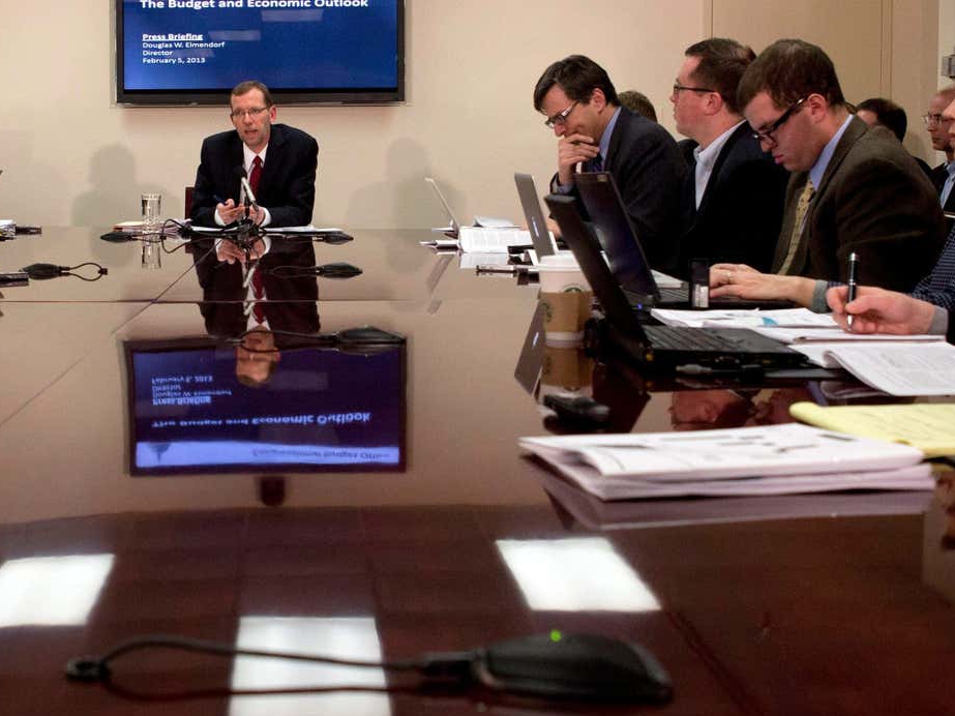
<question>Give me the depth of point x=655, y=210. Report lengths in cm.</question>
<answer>That's 596.1 centimeters.</answer>
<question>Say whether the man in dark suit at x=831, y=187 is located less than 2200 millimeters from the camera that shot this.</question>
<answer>No.</answer>
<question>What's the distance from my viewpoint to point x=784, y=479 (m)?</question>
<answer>It's 2.308 meters away.</answer>
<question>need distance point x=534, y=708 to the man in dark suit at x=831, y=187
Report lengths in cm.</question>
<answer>Just about 288.1 centimeters.</answer>
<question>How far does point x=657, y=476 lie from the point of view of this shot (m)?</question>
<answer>Maybe 2.289 meters.</answer>
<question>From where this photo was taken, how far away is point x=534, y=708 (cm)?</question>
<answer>Maybe 184.8 centimeters.</answer>
